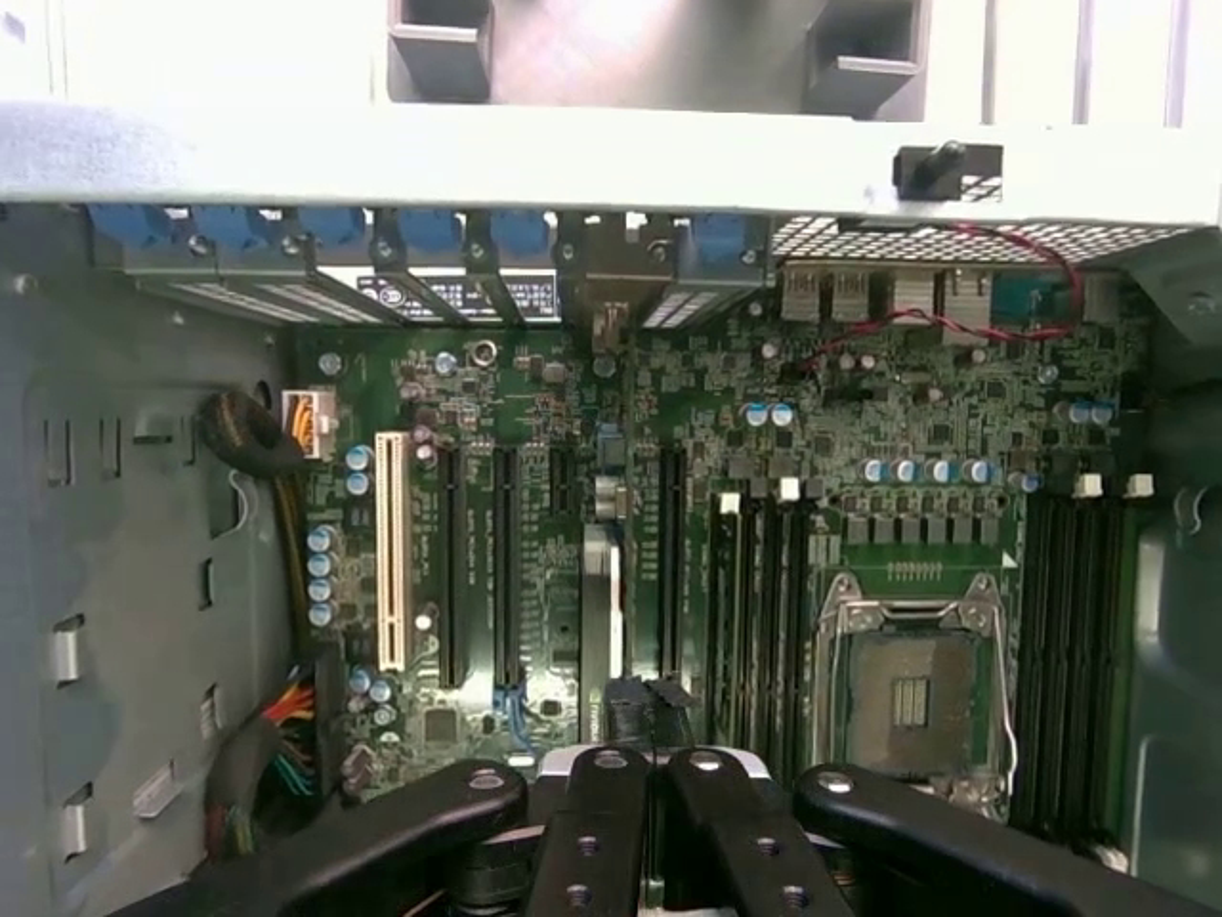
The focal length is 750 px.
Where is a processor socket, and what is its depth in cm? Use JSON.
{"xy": [909, 698], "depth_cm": 29.2}
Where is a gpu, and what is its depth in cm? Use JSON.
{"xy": [598, 612], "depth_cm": 28.3}
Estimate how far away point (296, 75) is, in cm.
28.3
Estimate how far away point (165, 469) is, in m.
0.197
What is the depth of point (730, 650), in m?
0.287
